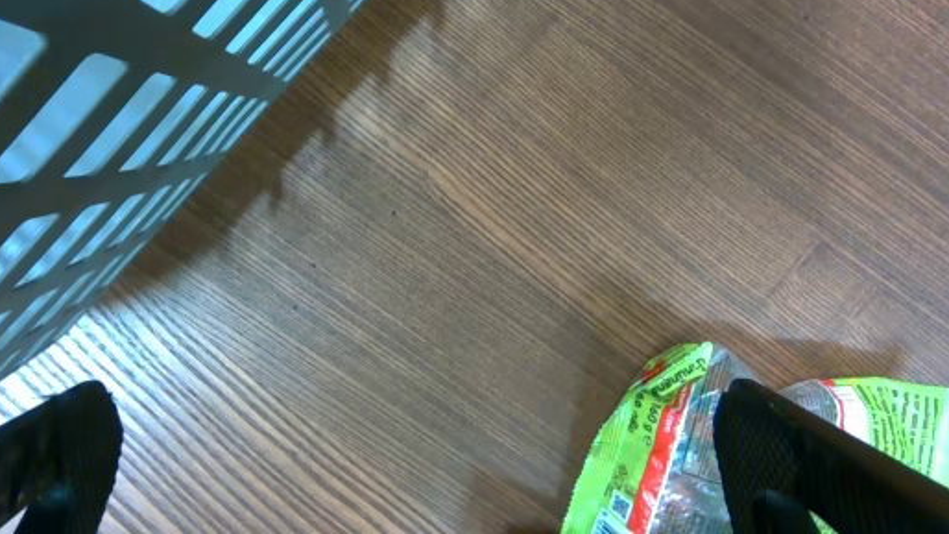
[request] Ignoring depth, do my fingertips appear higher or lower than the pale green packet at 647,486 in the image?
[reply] The fingertips are higher in the image.
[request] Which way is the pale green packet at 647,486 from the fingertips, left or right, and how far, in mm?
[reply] It's 98 millimetres right.
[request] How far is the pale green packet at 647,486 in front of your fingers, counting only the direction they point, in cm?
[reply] 10.5 centimetres in the pointing direction.
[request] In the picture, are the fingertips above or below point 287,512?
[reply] In the picture, the fingertips are above point 287,512.
